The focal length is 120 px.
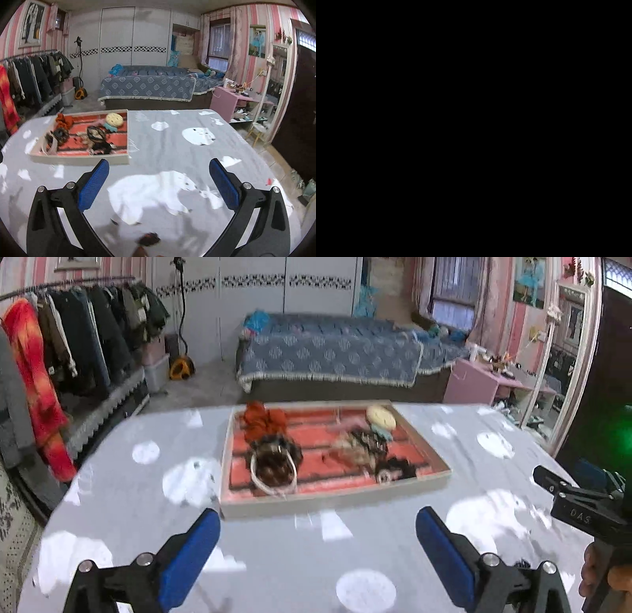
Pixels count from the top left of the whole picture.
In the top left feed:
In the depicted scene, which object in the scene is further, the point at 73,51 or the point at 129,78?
the point at 73,51

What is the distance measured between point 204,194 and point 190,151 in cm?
13.7

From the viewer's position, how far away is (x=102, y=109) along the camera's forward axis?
2.24 meters

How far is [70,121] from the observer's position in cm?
38.6

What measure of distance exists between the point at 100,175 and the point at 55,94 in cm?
277.2

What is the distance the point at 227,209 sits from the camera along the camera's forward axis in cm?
17.6

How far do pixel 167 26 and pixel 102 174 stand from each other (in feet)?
12.79

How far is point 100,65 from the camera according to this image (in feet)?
9.51

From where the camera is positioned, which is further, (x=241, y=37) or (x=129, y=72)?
(x=129, y=72)

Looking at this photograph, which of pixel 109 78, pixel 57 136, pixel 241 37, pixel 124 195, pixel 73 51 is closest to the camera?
pixel 124 195

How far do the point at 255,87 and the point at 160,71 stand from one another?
2.24 metres

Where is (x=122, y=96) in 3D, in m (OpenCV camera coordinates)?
(-0.465, -0.382, 1.534)

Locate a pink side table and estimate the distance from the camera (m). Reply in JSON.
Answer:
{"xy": [233, 98], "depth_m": 1.431}

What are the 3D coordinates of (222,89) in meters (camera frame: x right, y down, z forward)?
(0.974, -0.543, 1.594)

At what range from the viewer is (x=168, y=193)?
219 mm

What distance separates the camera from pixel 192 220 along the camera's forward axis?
0.17 metres

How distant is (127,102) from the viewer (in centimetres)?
159.6

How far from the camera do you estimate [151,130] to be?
40.9 cm
